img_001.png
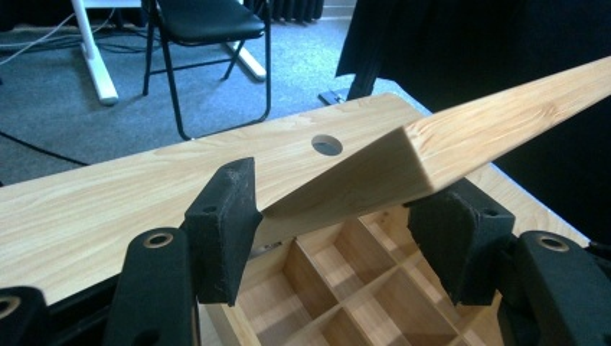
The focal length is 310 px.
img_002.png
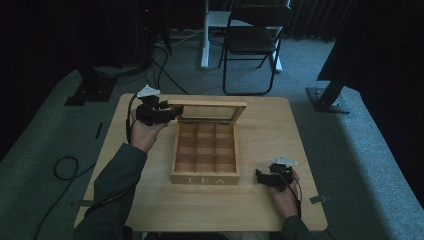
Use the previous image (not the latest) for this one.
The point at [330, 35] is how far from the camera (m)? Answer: 2.28
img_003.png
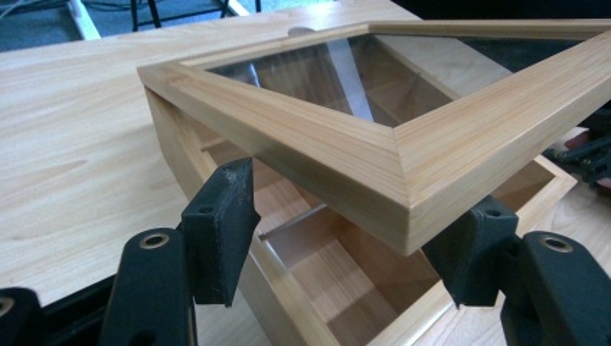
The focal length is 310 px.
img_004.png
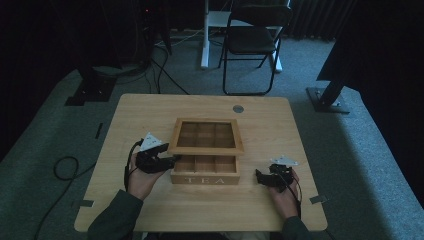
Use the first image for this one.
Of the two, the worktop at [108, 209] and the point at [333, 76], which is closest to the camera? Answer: worktop at [108, 209]
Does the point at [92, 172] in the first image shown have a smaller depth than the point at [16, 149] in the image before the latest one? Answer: no
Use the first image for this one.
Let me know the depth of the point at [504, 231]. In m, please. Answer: 0.07
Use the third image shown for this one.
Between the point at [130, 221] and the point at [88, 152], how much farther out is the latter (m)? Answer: 0.04
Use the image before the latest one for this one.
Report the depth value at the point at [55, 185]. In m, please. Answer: 0.24
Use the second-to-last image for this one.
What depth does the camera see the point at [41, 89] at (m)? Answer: 0.31
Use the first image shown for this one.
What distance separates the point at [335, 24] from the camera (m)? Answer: 2.47
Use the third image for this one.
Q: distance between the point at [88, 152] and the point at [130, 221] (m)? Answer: 0.09
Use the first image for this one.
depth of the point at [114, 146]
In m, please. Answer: 1.15
